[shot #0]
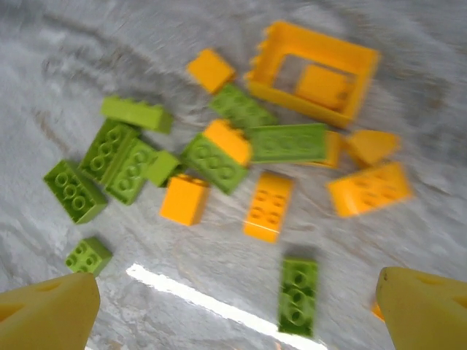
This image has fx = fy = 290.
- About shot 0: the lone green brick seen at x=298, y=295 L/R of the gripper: Right
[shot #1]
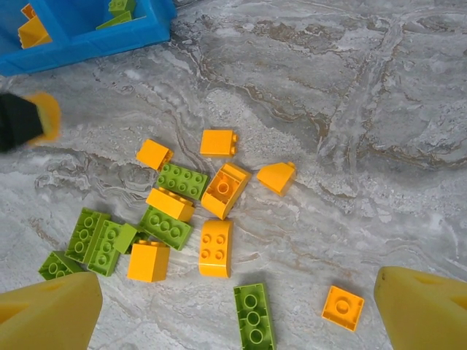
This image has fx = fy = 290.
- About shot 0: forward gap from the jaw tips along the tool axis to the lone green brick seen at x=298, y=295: 11.1cm
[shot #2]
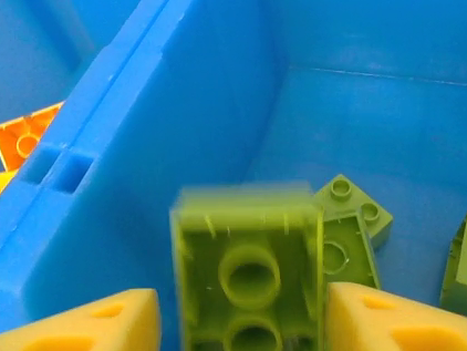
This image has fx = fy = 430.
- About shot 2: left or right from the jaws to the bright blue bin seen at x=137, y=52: Left
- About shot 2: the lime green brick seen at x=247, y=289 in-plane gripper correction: 0.1cm to the right, 0.3cm up
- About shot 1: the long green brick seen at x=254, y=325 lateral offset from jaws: 1.9cm to the right
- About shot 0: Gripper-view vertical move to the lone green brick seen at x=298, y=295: Down
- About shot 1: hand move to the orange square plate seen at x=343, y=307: 10.4cm to the right, 15.9cm down, 12.2cm forward
